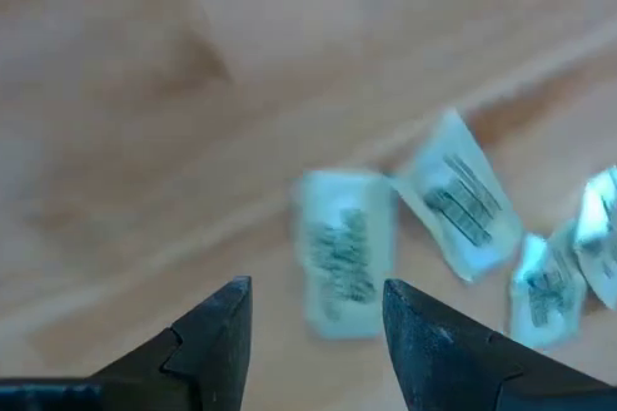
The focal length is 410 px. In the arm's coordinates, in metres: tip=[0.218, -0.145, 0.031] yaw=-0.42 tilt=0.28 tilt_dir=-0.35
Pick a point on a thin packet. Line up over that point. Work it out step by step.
Thin packet: at (346, 199)
Going straight down, the gripper lands at: (284, 249)
Error right in the image ≈ 0.022 m
Error up in the image ≈ 0.017 m
Image right, in the arm's axes = (cos(yaw), sin(yaw)) = (cos(-0.42), sin(-0.42)) = (0.913, -0.408)
Image up, in the arm's axes = (-sin(yaw), cos(yaw)) = (0.408, 0.913)
Move = error right × image right + error up × image up = 0.022 × (0.913, -0.408) + 0.017 × (0.408, 0.913) = (0.027, 0.007) m
Goal = tip + move = (0.218, -0.145) + (0.027, 0.007) = (0.245, -0.138) m
Distance to move = √(0.027² + 0.007²) = 0.028 m
Lined up already (within 0.02 m)? 0.028 ≥ 0.02, so no
